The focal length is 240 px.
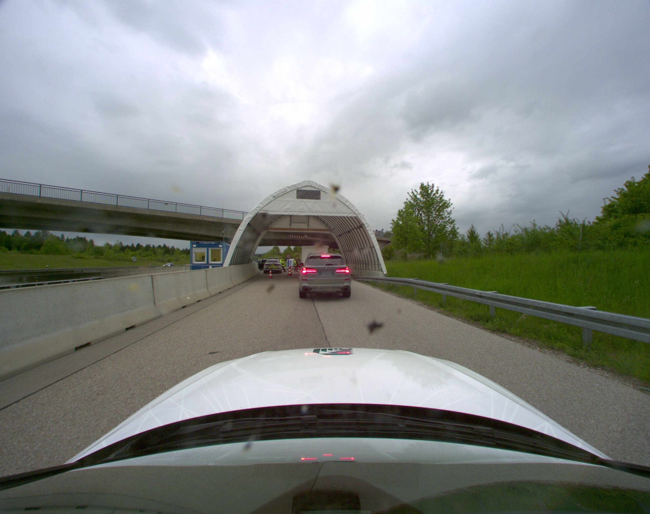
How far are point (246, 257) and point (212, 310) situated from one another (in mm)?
16351

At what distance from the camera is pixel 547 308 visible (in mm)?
4350

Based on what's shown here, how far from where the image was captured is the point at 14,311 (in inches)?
138

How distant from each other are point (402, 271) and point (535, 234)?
25.4 feet

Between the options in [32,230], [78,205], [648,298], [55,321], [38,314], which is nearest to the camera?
[38,314]

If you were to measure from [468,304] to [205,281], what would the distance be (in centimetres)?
976

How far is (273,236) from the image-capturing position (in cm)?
3622

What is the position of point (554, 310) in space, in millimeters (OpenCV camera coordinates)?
(3913, 936, 4224)

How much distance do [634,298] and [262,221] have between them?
20.5 metres

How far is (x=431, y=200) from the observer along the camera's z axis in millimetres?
29595

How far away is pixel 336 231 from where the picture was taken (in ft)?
85.0

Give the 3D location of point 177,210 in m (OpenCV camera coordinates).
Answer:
(-17.16, -5.04, 27.42)

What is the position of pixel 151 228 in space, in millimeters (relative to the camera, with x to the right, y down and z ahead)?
(-20533, -3034, 27988)

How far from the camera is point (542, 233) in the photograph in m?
14.4

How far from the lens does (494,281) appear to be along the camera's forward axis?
27.5ft

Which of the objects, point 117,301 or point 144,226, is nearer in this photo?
point 117,301

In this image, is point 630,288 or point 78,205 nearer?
point 630,288

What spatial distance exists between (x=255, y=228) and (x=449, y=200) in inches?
997

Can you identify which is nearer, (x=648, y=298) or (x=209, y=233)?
(x=648, y=298)

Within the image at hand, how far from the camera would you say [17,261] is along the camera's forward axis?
5083cm

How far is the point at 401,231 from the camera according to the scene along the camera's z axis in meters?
26.1

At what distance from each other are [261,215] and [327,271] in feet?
39.9

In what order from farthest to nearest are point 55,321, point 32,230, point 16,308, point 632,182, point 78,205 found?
1. point 32,230
2. point 78,205
3. point 632,182
4. point 55,321
5. point 16,308
